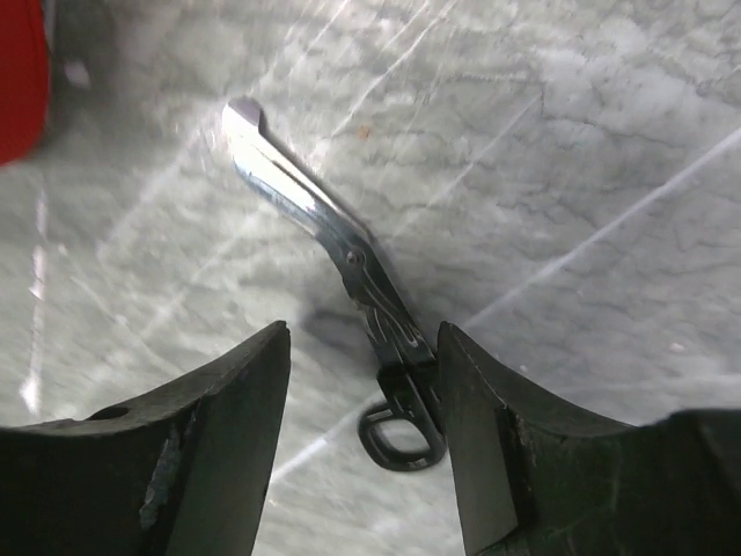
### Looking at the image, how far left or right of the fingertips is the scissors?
Right: 1.6 cm

